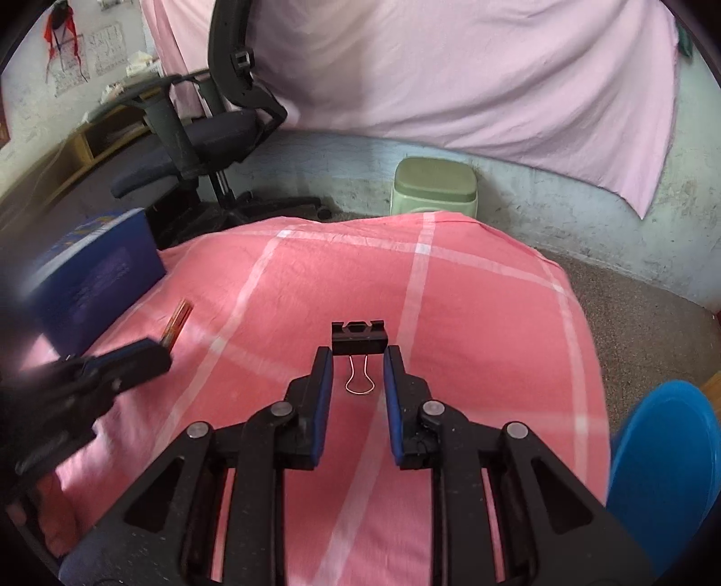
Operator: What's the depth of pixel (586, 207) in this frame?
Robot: about 0.693 m
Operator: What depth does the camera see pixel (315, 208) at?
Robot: about 1.093 m
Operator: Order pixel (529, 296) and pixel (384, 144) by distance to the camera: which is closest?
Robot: pixel (529, 296)
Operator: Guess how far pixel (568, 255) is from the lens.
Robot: about 0.860 m
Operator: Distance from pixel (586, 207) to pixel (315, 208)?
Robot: about 1.058 m
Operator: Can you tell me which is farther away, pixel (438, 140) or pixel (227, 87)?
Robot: pixel (438, 140)
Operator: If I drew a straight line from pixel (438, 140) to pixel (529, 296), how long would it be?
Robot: about 0.763 m
